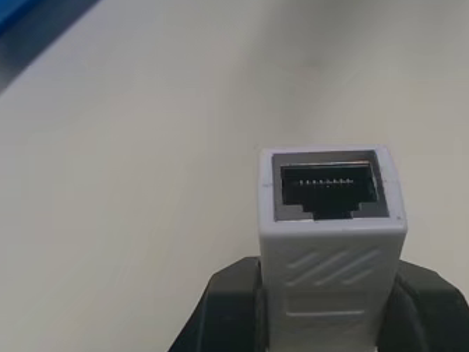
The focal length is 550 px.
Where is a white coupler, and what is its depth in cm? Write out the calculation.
Location: (328, 245)
Opposite edges: (260, 253), (401, 249)
Apparent size = √((401 − 260)² + (253 − 249)²) = 141 px
Real size ≈ 2.0 cm
Depth = focal length × real size / apparent size = 550 × 2.0 / 141 = 7.8 cm
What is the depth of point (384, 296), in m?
0.085
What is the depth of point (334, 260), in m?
0.080
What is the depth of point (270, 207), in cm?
7.8
